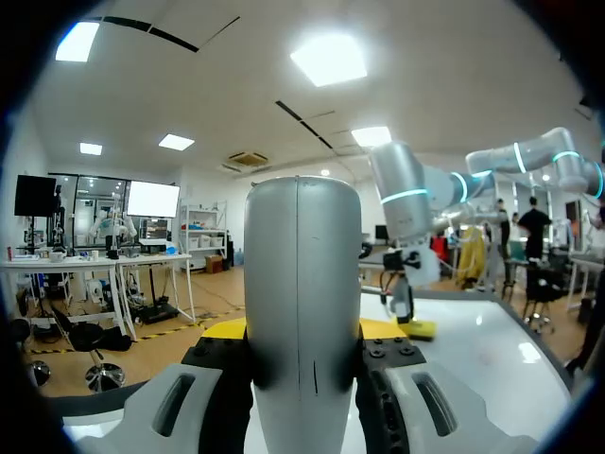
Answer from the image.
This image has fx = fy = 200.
Input: Judging by depth only, is the spot at pixel column 451, row 359 nearer to the viewer than the spot at pixel column 192, row 291?
a: Yes
b: No
Output: a
Input: Which sits closer to the camera, the spot at pixel column 448, row 113 or the spot at pixel column 152, row 336, in this frame?
a: the spot at pixel column 448, row 113
b: the spot at pixel column 152, row 336
Output: b
Input: What's the depth of the spot at pixel column 168, row 281 in this frame?
a: 3.03 m
b: 1.58 m
c: 0.82 m
Output: a
Input: I'd like to know how much farther the spot at pixel column 457, row 144 is than the spot at pixel column 414, row 188 from where the camera is.
a: 4.76 m
b: 2.28 m
c: 9.94 m
Output: b
Input: How far are the spot at pixel column 152, row 336 and the spot at pixel column 414, row 188 from each other?
a: 2.17 m
b: 4.18 m
Output: a
Input: How far is the spot at pixel column 192, row 291 to the spot at pixel column 457, row 144?
a: 5.24 m
b: 2.87 m
Output: a
